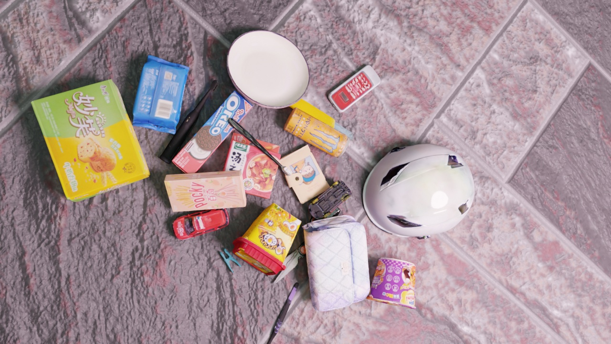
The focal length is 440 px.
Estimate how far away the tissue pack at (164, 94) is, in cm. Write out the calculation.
Edge pixels: (167, 61), (152, 129)
Physical size across the view ≈ 15.0 cm
Size in pixels = √((167 - 152)² + (129 - 61)²) = 70 px
Depth = focal length · physical size / size in pixels = 440 · 15.0 / 70 = 94.3 cm
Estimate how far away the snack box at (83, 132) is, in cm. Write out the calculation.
Edge pixels: (72, 89), (109, 190)
Physical size across the view ≈ 21.9 cm
Size in pixels = √((109 - 72)² + (190 - 89)²) = 108 px
Depth = focal length · physical size / size in pixels = 440 · 21.9 / 108 = 89.2 cm
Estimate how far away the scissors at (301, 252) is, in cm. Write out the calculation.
Edge pixels: (337, 207), (272, 283)
Physical size across the view ≈ 22.7 cm
Size in pixels = √((337 - 272)² + (283 - 207)²) = 100 px
Depth = focal length · physical size / size in pixels = 440 · 22.7 / 100 = 99.9 cm
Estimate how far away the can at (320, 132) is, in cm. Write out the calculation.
Edge pixels: (288, 117), (345, 149)
Physical size across the view ≈ 15.0 cm
Size in pixels = √((345 - 288)² + (149 - 117)²) = 65 px
Depth = focal length · physical size / size in pixels = 440 · 15.0 / 65 = 101.5 cm
